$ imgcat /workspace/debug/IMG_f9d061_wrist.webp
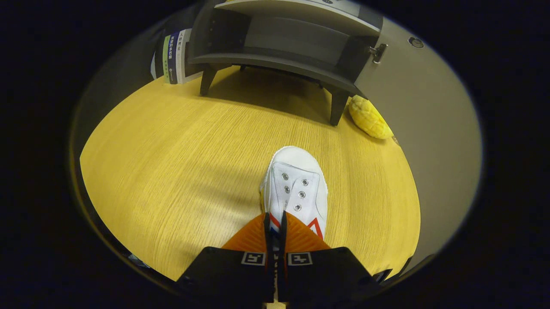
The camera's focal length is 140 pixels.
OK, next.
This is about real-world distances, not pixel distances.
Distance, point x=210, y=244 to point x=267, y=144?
7.4 in
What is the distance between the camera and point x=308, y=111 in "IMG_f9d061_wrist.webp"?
12.3 in
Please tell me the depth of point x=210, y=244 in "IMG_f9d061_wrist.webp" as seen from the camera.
4.9 in
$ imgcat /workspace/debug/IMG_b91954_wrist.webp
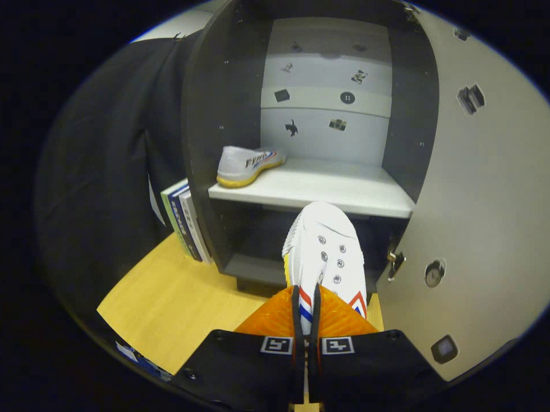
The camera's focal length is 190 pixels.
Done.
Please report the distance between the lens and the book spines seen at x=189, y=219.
17.4 in
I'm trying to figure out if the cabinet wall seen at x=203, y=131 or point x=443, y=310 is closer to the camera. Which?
point x=443, y=310
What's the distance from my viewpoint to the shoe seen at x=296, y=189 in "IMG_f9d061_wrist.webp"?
6.1 in
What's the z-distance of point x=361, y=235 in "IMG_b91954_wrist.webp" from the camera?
16.9 in
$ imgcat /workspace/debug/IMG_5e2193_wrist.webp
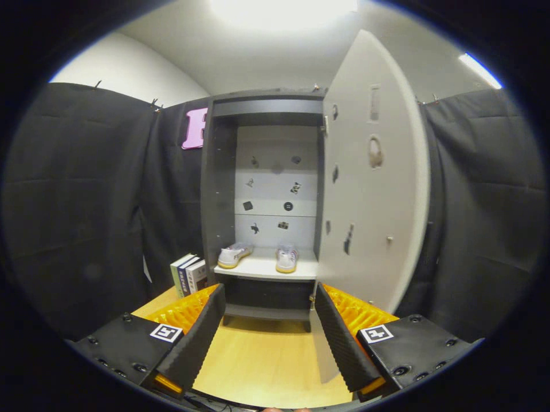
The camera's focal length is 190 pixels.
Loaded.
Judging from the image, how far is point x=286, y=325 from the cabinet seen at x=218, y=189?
25.4 in
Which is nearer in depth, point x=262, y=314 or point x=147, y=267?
point x=262, y=314
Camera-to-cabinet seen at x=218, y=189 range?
24.0 in
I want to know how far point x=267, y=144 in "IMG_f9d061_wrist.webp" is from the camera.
9.0 in
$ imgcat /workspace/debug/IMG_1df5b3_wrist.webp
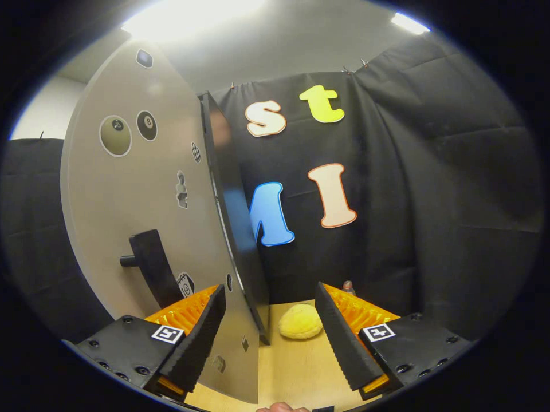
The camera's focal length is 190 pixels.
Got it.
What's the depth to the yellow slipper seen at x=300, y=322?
20.4 in
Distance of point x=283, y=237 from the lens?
31.6 in
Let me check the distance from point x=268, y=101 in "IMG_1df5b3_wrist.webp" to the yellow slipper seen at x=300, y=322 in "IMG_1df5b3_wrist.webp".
45.3 in
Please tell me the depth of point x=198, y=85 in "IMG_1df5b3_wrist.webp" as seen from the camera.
36.6 in
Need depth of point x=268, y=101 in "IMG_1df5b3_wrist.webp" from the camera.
33.6 in
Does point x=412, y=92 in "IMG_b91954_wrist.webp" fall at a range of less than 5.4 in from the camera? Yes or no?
no
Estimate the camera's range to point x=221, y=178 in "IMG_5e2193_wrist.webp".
25.0 in
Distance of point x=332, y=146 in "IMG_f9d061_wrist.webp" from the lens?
10.2 in
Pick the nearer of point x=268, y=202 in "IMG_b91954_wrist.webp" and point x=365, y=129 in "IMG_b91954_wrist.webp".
point x=268, y=202 in "IMG_b91954_wrist.webp"
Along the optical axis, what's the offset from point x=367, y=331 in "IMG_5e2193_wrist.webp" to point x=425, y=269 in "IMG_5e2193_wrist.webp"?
26.5 in
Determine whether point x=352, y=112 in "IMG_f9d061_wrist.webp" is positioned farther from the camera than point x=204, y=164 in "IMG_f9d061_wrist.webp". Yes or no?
yes
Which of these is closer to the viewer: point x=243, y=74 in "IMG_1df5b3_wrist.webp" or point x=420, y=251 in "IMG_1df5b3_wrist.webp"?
point x=420, y=251 in "IMG_1df5b3_wrist.webp"
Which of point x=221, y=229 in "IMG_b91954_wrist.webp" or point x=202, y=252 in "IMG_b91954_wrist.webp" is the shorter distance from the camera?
point x=221, y=229 in "IMG_b91954_wrist.webp"
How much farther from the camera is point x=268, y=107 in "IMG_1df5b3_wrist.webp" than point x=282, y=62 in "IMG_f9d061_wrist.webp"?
26.2 in
